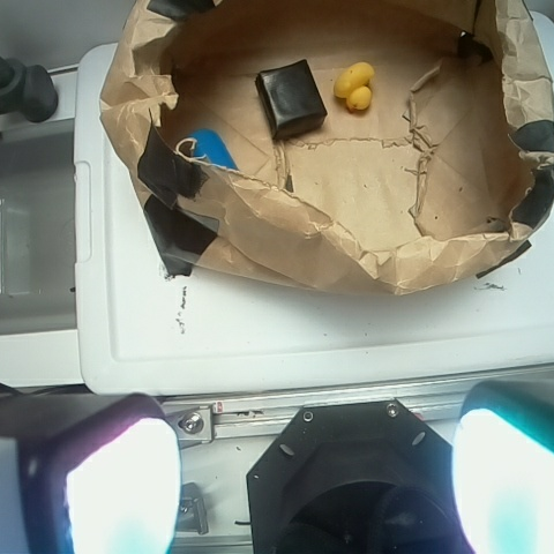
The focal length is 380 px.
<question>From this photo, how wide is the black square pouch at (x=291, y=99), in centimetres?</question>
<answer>The width across the black square pouch at (x=291, y=99) works out to 4.3 centimetres.</answer>
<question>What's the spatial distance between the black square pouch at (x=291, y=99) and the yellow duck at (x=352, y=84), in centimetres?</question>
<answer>The distance separating the black square pouch at (x=291, y=99) and the yellow duck at (x=352, y=84) is roughly 4.9 centimetres.</answer>
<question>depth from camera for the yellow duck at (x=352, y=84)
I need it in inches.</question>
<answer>The distance from the camera to the yellow duck at (x=352, y=84) is 11.2 inches.</answer>
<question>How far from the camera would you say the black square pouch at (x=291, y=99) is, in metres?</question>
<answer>The camera is separated from the black square pouch at (x=291, y=99) by 0.279 metres.</answer>
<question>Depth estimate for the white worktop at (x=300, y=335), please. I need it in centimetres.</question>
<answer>In camera coordinates, the white worktop at (x=300, y=335) has a depth of 28.3 centimetres.</answer>
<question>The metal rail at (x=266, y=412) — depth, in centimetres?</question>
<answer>The metal rail at (x=266, y=412) appears at a camera distance of 27.9 centimetres.</answer>
